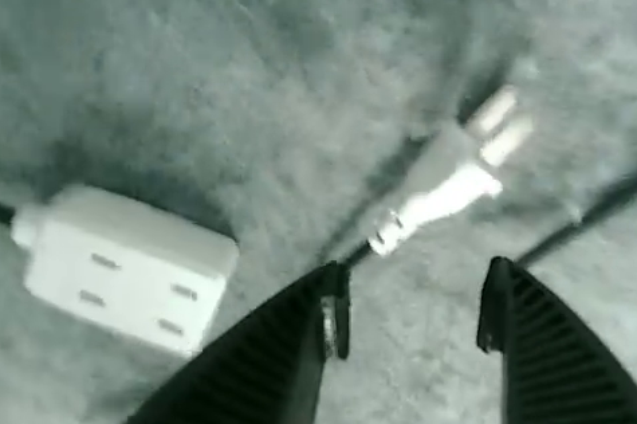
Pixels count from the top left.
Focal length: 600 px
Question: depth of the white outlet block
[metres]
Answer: Roughly 0.157 m.

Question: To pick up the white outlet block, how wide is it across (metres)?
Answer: My estimate is 0.034 m.

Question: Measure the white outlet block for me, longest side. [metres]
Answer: It measures roughly 0.059 m.

